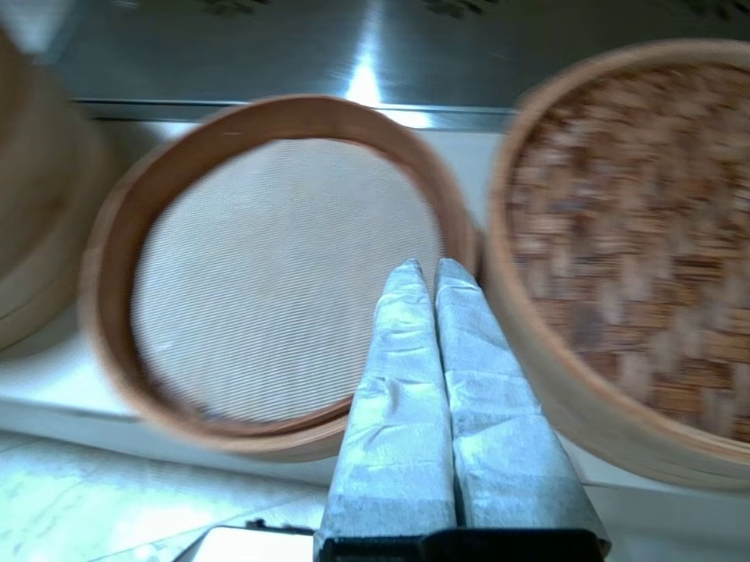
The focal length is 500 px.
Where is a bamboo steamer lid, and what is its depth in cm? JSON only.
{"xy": [691, 235], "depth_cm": 27.6}
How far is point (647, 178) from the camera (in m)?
0.295
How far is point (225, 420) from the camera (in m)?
0.339
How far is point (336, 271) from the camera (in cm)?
38.2
